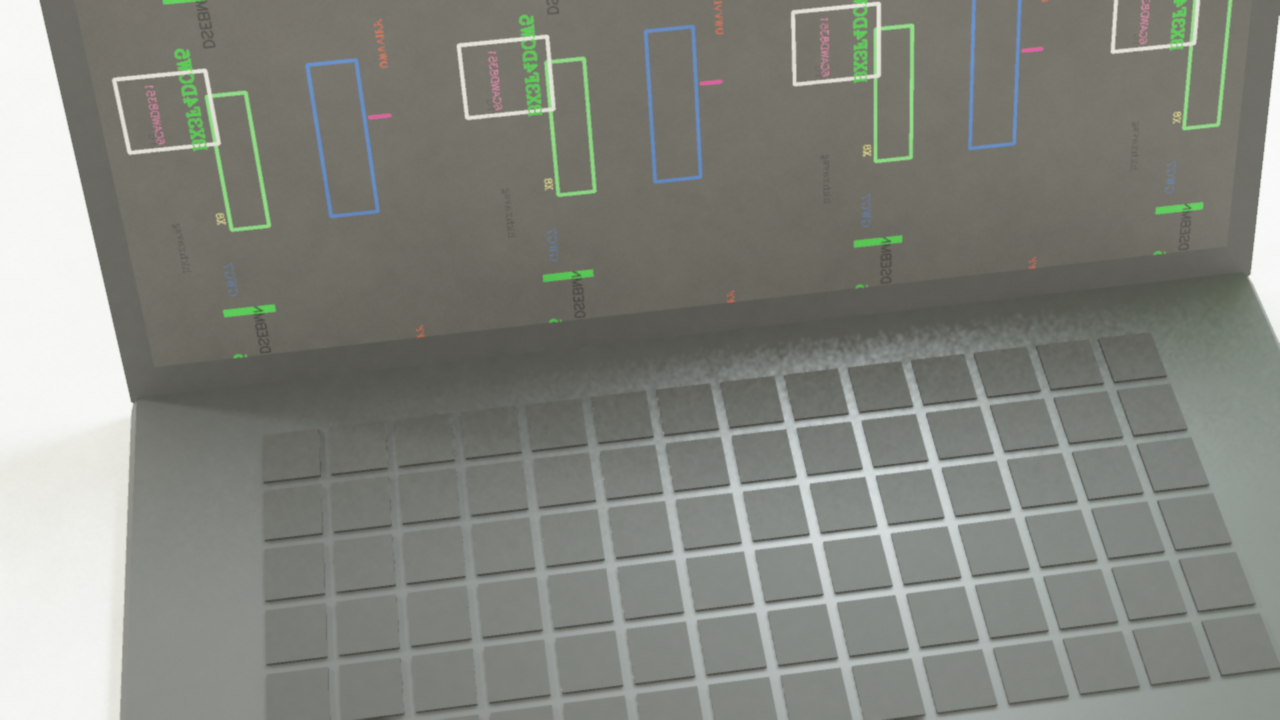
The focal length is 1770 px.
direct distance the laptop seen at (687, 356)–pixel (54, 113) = 9.5in
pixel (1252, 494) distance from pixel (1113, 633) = 2.5in
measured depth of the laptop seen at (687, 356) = 20.6in
